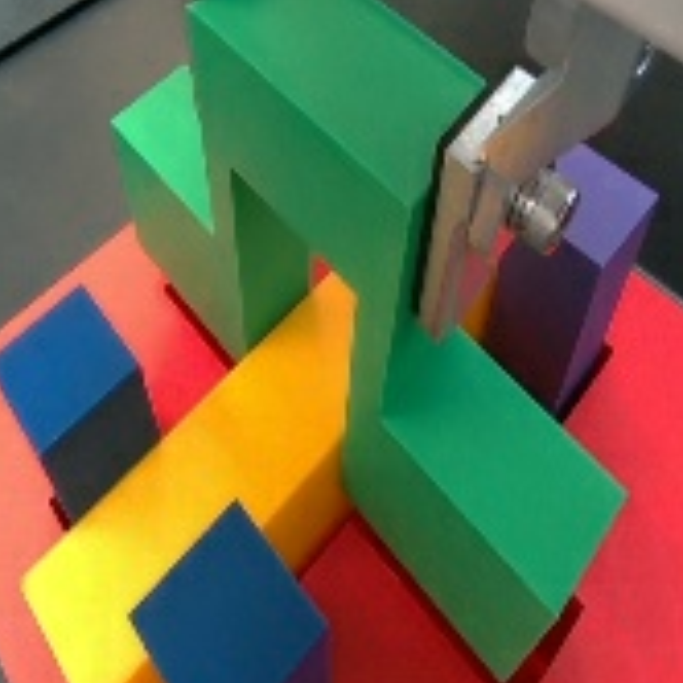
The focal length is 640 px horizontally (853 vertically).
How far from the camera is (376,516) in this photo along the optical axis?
189 mm

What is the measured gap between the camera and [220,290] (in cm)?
19.9

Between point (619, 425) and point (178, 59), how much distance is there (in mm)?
313

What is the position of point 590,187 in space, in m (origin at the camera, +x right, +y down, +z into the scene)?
(0.073, -0.034, 0.192)

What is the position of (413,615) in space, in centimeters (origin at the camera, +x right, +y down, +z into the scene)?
(2.1, 6.0, 18.9)

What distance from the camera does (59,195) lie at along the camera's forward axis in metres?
0.348

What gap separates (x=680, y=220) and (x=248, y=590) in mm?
254

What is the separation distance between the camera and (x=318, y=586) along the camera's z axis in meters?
0.193

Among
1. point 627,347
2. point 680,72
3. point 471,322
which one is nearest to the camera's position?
point 471,322

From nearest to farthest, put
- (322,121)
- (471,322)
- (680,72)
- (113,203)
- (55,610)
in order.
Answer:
(322,121) < (55,610) < (471,322) < (680,72) < (113,203)

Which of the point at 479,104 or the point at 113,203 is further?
the point at 113,203

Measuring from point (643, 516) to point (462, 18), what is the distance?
0.747 feet

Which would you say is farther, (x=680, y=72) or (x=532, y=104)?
(x=680, y=72)

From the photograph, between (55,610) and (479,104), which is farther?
(55,610)

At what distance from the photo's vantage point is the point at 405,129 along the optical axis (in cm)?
12.3

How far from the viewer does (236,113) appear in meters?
0.145

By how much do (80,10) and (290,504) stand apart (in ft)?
1.225

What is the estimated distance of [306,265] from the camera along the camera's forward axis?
20.8 centimetres

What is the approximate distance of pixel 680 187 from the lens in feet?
0.973

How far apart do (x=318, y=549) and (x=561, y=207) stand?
12.3cm

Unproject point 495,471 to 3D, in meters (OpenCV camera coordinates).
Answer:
(0.036, 0.023, 0.156)

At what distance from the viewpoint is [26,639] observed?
0.605ft

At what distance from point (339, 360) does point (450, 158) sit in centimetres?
9.3
